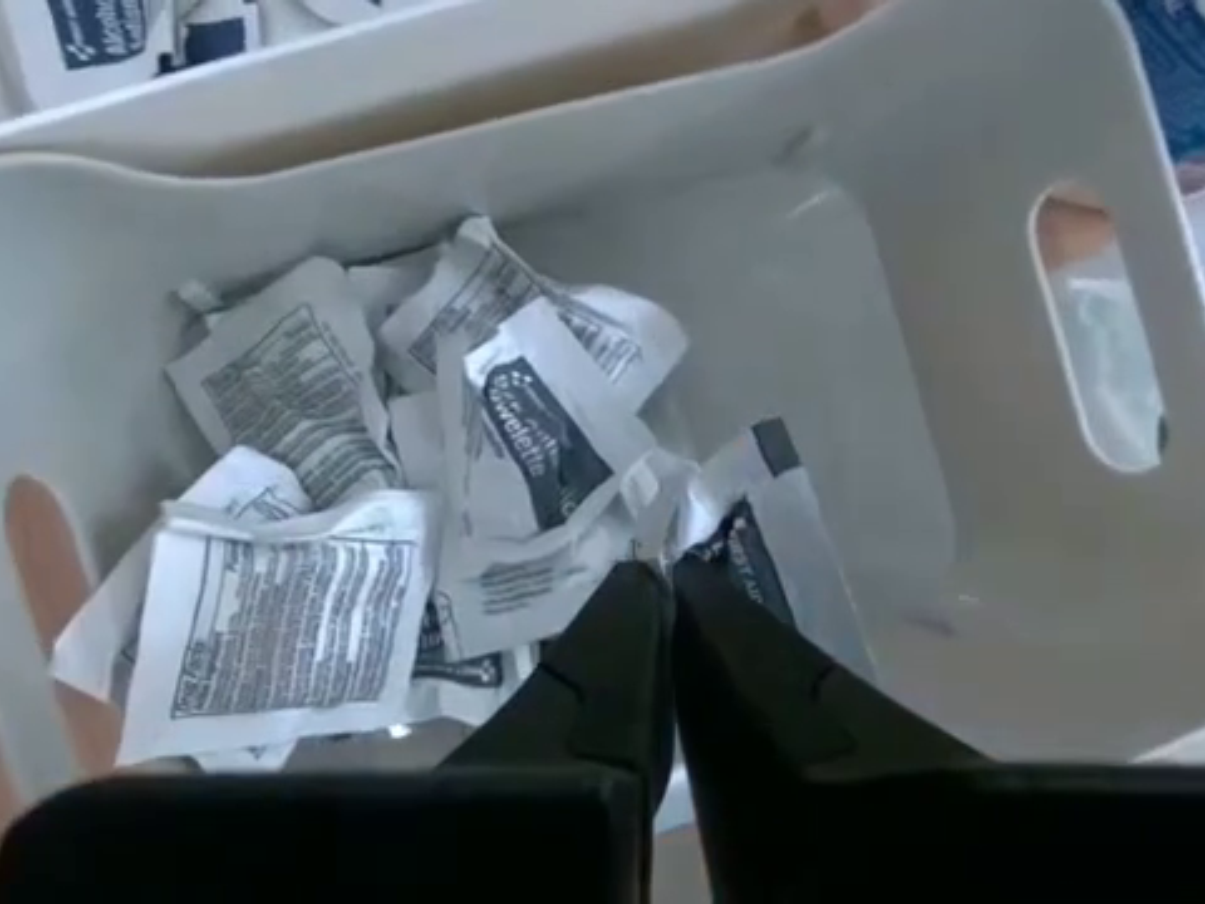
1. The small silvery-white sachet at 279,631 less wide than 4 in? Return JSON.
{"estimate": true}
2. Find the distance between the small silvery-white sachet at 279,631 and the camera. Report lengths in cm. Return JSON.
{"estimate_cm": 14.3}
